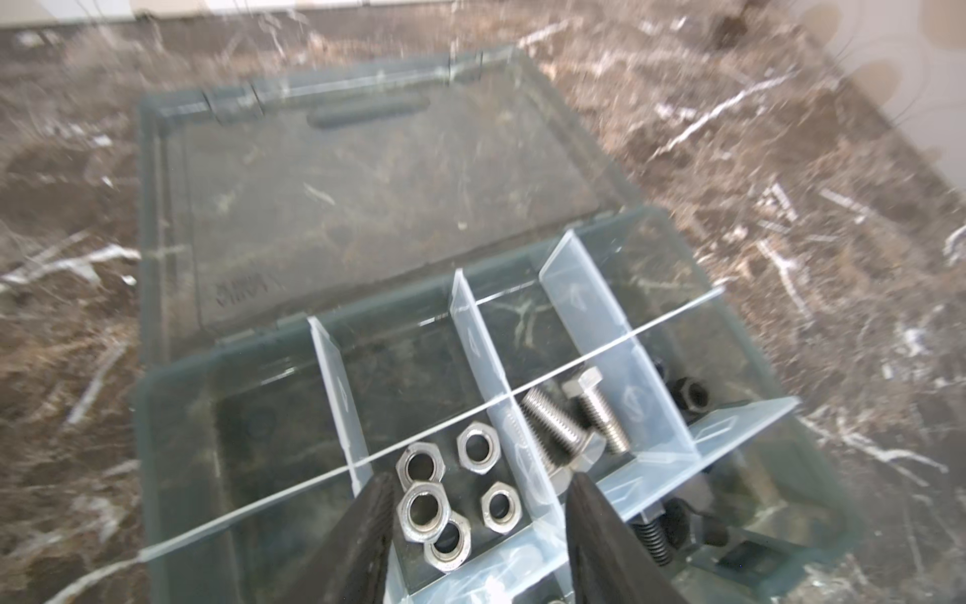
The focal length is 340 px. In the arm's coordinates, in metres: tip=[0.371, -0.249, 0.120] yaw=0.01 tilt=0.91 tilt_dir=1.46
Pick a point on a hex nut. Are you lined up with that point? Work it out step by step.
Hex nut: at (501, 525)
Going straight down, the gripper lands at: (447, 483)
Error right in the image: about 0.028 m
Error up in the image: about -0.019 m
Image right, in the arm's axes = (cos(yaw), sin(yaw)) = (cos(0.01), sin(0.01)) = (1.000, 0.010)
Image up, in the arm's axes = (-sin(yaw), cos(yaw)) = (-0.010, 1.000)
Move = error right * image right + error up * image up = 0.028 * (1.000, 0.010) + (-0.019) * (-0.010, 1.000) = (0.028, -0.019) m
Goal = tip + move = (0.371, -0.249) + (0.028, -0.019) = (0.399, -0.268) m
Length of the move = sqrt(0.028^2 + (-0.019)^2) = 0.034 m
Lined up (within 0.02 m)? 0.034 >= 0.02, so no
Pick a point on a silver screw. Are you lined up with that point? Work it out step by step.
Silver screw: at (581, 388)
Going straight down, the gripper lands at: (447, 483)
Error right in the image: about 0.075 m
Error up in the image: about 0.046 m
Image right, in the arm's axes = (cos(yaw), sin(yaw)) = (cos(0.01), sin(0.01)) = (1.000, 0.010)
Image up, in the arm's axes = (-sin(yaw), cos(yaw)) = (-0.010, 1.000)
Move = error right * image right + error up * image up = 0.075 * (1.000, 0.010) + 0.046 * (-0.010, 1.000) = (0.075, 0.047) m
Goal = tip + move = (0.371, -0.249) + (0.075, 0.047) = (0.446, -0.202) m
Length of the move = sqrt(0.075^2 + 0.047^2) = 0.089 m
Lined up (within 0.02 m)? 0.089 >= 0.02, so no
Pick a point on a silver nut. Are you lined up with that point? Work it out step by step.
Silver nut: at (478, 429)
Going straight down, the gripper lands at: (447, 483)
Error right in the image: about 0.015 m
Error up in the image: about 0.026 m
Image right, in the arm's axes = (cos(yaw), sin(yaw)) = (cos(0.01), sin(0.01)) = (1.000, 0.010)
Image up, in the arm's axes = (-sin(yaw), cos(yaw)) = (-0.010, 1.000)
Move = error right * image right + error up * image up = 0.015 * (1.000, 0.010) + 0.026 * (-0.010, 1.000) = (0.015, 0.026) m
Goal = tip + move = (0.371, -0.249) + (0.015, 0.026) = (0.386, -0.223) m
Length of the move = sqrt(0.015^2 + 0.026^2) = 0.030 m
Lined up (within 0.02 m)? 0.030 >= 0.02, so no
